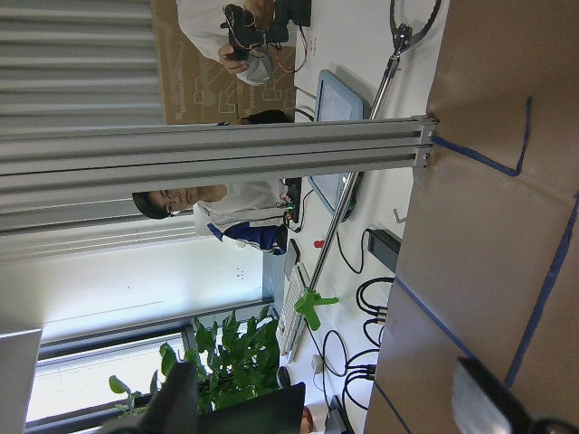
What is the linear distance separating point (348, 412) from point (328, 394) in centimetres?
15.2

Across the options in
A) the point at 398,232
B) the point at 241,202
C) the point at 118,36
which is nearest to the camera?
the point at 398,232

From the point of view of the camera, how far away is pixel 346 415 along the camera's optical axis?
43.39 inches

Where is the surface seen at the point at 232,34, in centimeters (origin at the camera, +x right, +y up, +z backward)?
(-15.7, 48.2, -111.2)

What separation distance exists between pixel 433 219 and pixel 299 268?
29.22 inches

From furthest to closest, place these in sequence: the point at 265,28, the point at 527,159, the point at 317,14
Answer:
1. the point at 265,28
2. the point at 317,14
3. the point at 527,159

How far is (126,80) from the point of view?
305.3 cm

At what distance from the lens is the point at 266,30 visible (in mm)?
1076

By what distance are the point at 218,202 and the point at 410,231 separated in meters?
1.078

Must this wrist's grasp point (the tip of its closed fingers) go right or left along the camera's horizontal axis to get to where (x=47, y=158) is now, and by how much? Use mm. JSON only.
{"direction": "left", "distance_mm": 248}

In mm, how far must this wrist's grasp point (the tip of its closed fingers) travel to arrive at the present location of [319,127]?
371

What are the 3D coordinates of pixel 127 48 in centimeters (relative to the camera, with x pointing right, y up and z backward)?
(-116.6, 119.9, -298.1)

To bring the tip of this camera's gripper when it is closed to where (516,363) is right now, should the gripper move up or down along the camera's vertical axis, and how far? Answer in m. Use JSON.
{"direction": "down", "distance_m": 0.110}

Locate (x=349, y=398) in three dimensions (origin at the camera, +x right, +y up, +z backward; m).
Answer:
(0.143, -0.444, -1.030)

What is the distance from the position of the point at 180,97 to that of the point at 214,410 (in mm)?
2296

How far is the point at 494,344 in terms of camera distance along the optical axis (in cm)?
50.8

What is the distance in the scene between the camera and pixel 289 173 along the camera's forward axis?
1.638 ft

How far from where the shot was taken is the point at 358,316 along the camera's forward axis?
0.991 meters

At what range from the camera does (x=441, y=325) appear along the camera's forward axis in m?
0.595

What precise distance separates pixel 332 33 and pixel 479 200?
610 mm

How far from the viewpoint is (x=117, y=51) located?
116.90 inches

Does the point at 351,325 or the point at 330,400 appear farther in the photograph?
the point at 330,400

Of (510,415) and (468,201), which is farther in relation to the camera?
(468,201)

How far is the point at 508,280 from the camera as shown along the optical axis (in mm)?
476

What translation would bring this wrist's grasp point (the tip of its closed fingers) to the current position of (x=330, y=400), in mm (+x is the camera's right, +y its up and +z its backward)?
(102, -474, -1055)

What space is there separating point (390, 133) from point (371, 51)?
14.03 inches

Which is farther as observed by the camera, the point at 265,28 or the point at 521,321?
the point at 265,28
